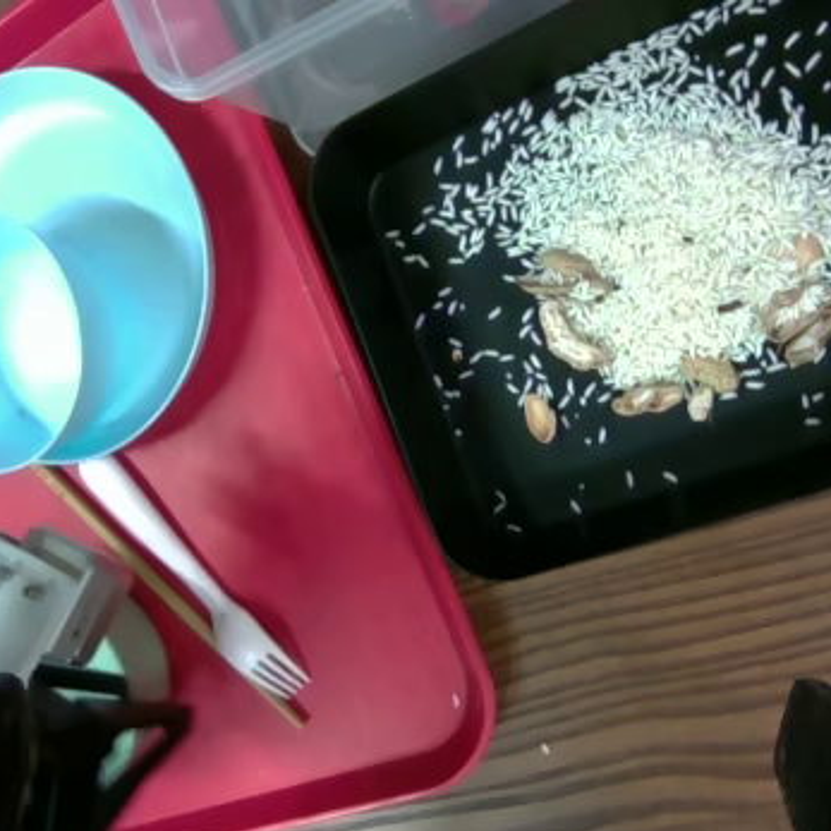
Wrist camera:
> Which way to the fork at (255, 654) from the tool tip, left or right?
left
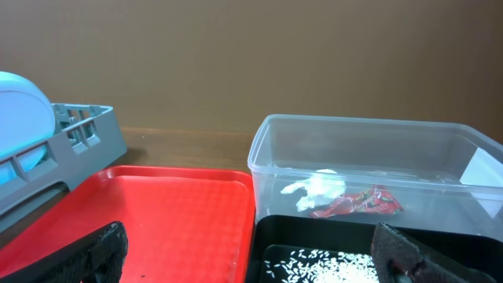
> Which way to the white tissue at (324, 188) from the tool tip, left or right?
right
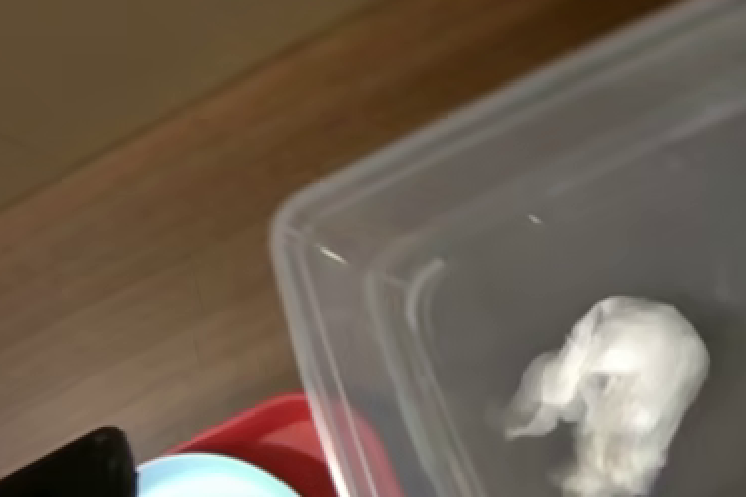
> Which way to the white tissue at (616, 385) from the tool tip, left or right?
right
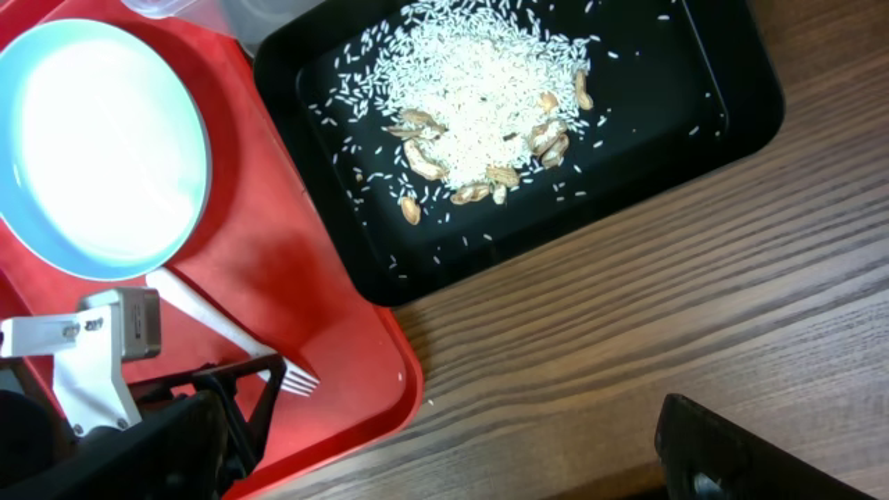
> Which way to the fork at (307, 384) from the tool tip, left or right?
left
